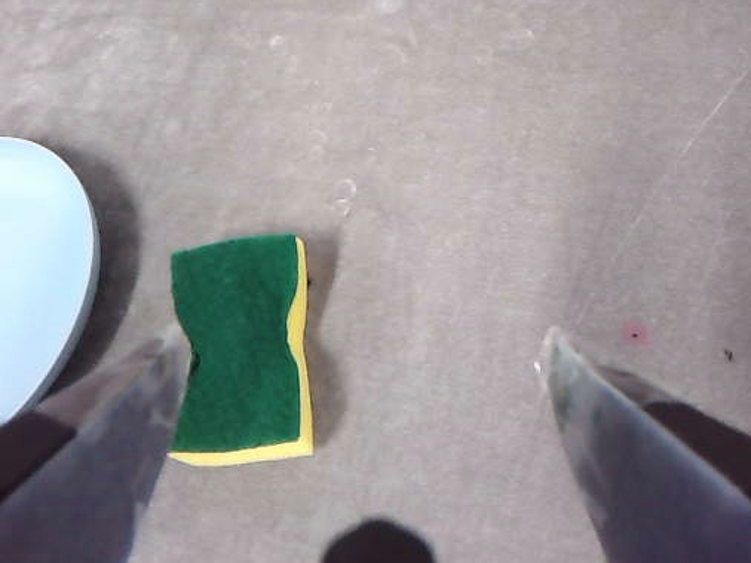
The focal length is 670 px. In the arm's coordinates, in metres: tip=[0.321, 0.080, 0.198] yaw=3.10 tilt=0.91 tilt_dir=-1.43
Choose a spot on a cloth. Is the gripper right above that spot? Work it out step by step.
Cloth: at (244, 348)
Going straight down, the gripper lands at: (458, 485)
Offset right in the picture ≈ -0.090 m
Offset up in the picture ≈ 0.054 m
Picture right, in the arm's axes = (cos(yaw), sin(yaw)) = (cos(3.10), sin(3.10)) = (-0.999, 0.042)
Picture up, in the arm's axes = (-sin(yaw), cos(yaw)) = (-0.042, -0.999)
Move = offset right × picture right + offset up × picture up = -0.090 × (-0.999, 0.042) + 0.054 × (-0.042, -0.999) = (0.088, -0.058) m
Goal = tip + move = (0.321, 0.080) + (0.088, -0.058) = (0.409, 0.022) m
Distance to move = √(0.088² + (-0.058)²) = 0.105 m
Lined up (within 0.02 m)? 0.105 ≥ 0.02, so no
